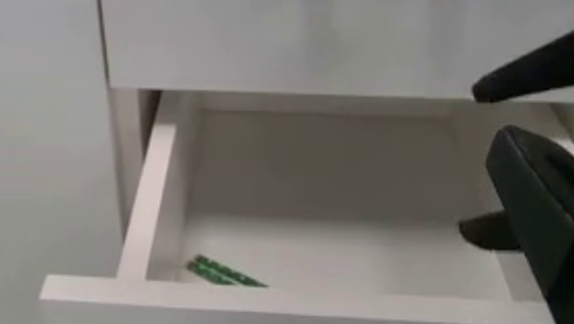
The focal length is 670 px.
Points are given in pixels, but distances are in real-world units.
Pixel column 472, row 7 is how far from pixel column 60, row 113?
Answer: 0.301 m or so.
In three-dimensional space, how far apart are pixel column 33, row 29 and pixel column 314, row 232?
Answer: Around 0.309 m.
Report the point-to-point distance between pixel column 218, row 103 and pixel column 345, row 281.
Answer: Around 0.249 m, point to point.
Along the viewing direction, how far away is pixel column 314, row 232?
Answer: I'd estimate 0.627 m.
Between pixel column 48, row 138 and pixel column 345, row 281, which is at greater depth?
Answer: The farther one is pixel column 345, row 281.
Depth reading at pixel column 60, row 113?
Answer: Roughly 0.495 m from the viewpoint.
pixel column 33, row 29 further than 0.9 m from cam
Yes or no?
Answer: no
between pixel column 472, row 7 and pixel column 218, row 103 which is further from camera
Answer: Looks like pixel column 218, row 103.
